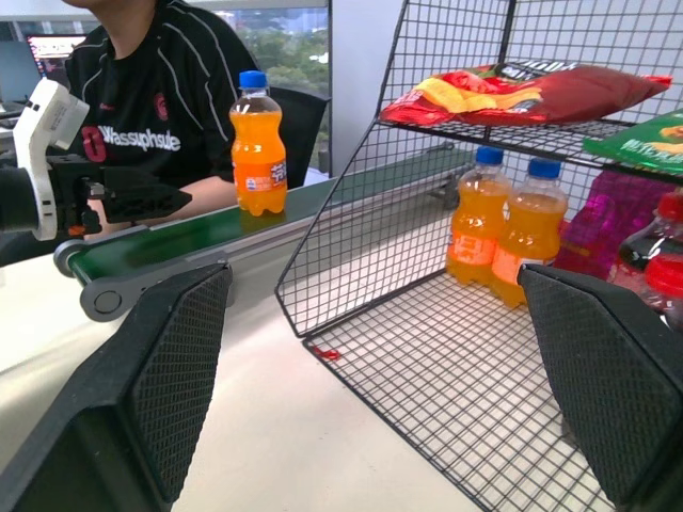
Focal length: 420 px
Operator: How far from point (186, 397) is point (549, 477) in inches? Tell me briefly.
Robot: Around 11.7 inches.
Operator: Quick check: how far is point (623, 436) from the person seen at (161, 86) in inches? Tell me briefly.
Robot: Around 34.2 inches.
